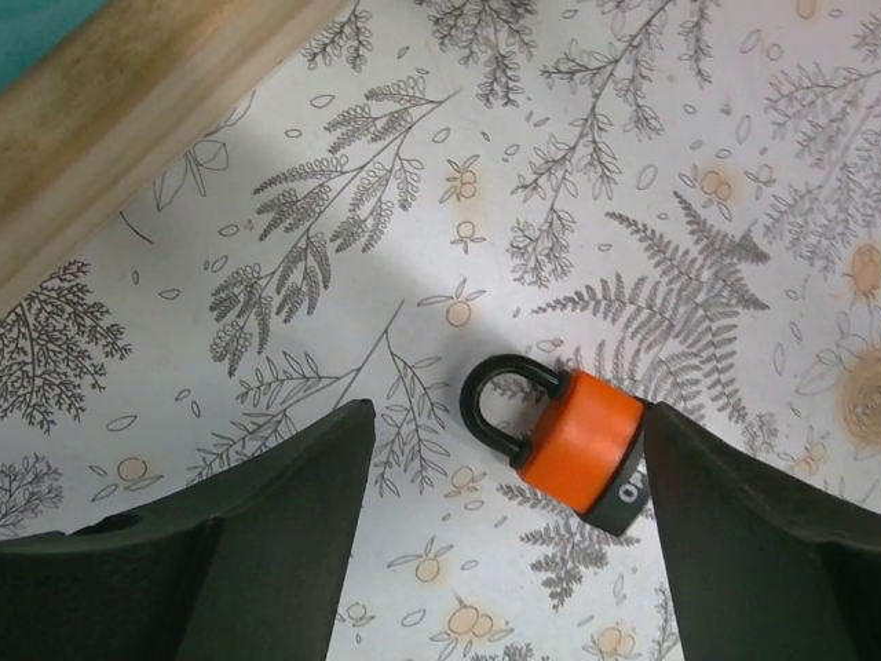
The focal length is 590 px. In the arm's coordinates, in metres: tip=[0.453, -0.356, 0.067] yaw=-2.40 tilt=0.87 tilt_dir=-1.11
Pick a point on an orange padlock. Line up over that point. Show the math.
Orange padlock: pixel (578, 438)
Going straight down, the gripper lands at: (467, 388)
Offset right in the image: about 0.034 m
Offset up in the image: about -0.016 m
Image right, in the arm's axes = (cos(yaw), sin(yaw)) = (cos(-2.40), sin(-2.40)) = (-0.737, -0.675)
Image up, in the arm's axes = (-sin(yaw), cos(yaw)) = (0.675, -0.737)
Move = offset right * image right + offset up * image up = 0.034 * (-0.737, -0.675) + (-0.016) * (0.675, -0.737) = (-0.036, -0.011) m
New position = tip + move = (0.453, -0.356) + (-0.036, -0.011) = (0.417, -0.367) m
Distance to move = sqrt((-0.036)^2 + (-0.011)^2) = 0.038 m
Lined up before the move (within 0.02 m)? 0.038 >= 0.02, so no
